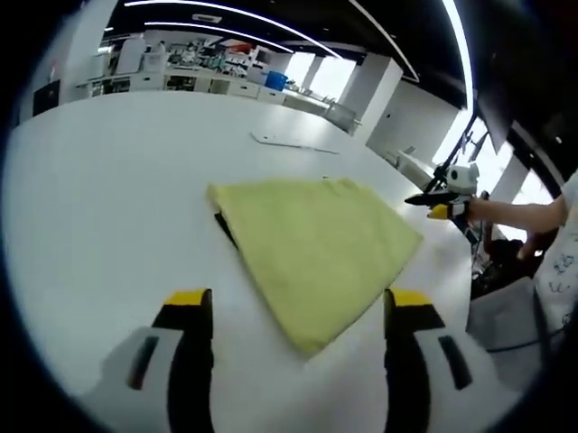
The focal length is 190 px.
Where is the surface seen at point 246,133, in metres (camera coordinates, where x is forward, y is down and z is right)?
(0.424, -0.187, -0.122)

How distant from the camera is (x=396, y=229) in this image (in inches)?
13.17

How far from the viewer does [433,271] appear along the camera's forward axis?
28.2cm

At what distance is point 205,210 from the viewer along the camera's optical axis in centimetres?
19.9

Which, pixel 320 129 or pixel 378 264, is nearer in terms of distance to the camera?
pixel 378 264

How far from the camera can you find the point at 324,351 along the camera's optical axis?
0.127 meters

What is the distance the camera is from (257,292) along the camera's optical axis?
0.152 m

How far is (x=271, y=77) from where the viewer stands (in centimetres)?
218.1

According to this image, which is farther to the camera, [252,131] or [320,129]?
[320,129]

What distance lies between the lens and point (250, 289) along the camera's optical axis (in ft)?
0.499

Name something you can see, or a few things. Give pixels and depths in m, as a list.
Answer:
- template (225, 227): 0.193 m

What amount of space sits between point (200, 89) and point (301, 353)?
5040 mm

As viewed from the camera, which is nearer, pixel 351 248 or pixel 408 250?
pixel 351 248

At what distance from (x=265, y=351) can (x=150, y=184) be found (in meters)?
0.228

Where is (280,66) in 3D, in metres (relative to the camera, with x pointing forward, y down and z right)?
(6.046, -5.861, -0.648)

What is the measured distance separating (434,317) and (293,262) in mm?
143

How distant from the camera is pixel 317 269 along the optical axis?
0.193 m

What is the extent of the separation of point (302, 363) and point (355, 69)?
6.367 metres
